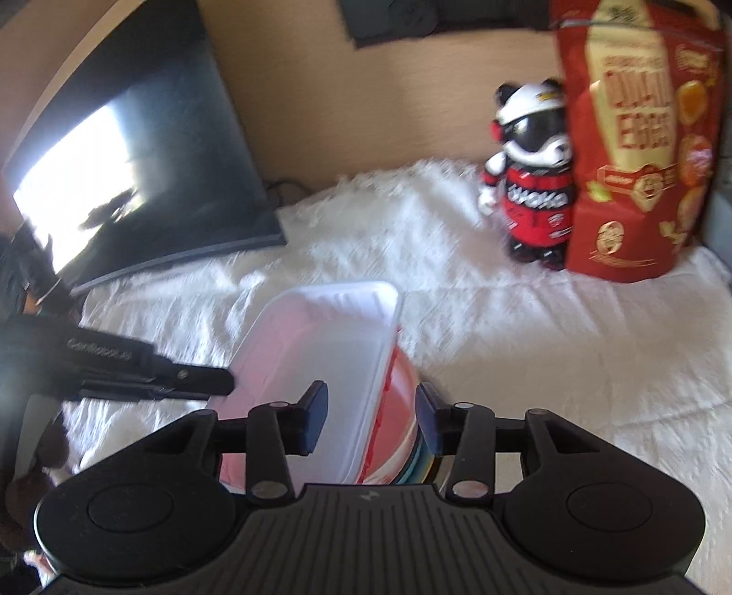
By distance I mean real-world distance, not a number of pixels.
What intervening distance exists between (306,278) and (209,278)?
164 mm

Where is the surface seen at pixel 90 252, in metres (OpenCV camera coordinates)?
(-0.629, -0.125, 0.569)

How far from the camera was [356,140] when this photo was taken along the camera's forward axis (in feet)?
1.521

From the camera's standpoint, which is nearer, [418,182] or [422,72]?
[422,72]

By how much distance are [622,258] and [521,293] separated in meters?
0.144

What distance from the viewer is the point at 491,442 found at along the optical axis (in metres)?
0.073

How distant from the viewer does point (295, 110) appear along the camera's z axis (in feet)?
1.442

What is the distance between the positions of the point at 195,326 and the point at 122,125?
343mm

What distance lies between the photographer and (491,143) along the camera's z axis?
41.8 cm

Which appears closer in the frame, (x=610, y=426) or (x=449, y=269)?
(x=610, y=426)

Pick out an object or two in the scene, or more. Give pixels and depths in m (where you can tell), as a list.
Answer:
- red bowl [403, 412]
- dark monitor [137, 183]: 0.429 m
- red snack bag [640, 151]: 0.230 m

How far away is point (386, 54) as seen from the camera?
35.3 cm

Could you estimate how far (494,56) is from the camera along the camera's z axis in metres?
0.322

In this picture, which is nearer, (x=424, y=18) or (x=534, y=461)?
(x=534, y=461)

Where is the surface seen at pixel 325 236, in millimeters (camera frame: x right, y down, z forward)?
(-67, -106, 499)

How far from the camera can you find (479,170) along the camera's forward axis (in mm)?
437

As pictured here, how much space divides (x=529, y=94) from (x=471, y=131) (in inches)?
6.16

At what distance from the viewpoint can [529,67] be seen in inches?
12.53
